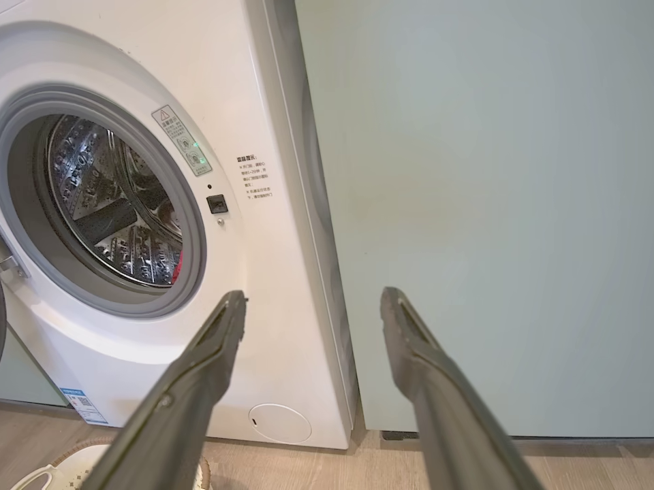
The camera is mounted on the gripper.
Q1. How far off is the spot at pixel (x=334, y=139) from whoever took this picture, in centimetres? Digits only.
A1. 33.2

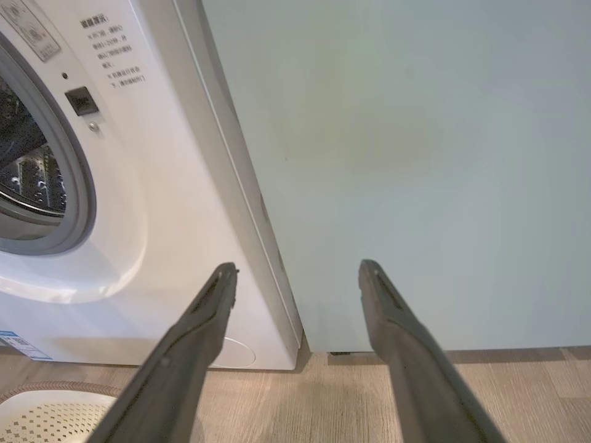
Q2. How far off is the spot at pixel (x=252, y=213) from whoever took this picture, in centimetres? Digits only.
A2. 30.8

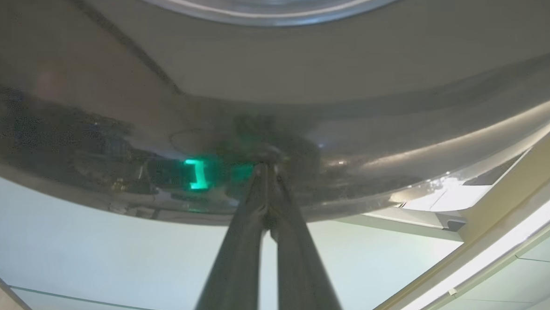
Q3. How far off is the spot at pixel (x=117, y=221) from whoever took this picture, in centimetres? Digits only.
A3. 31.1

